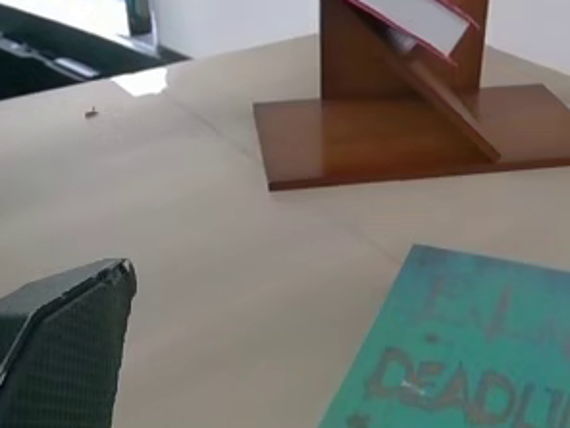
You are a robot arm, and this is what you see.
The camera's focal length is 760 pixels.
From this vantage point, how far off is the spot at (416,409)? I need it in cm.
33.5 centimeters
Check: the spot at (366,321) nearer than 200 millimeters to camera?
no
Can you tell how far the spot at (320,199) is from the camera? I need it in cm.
55.8 centimeters
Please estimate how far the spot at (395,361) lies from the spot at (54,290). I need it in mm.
295 millimeters
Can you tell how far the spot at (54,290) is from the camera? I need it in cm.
8.5 centimeters
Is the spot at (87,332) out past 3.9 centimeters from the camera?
yes
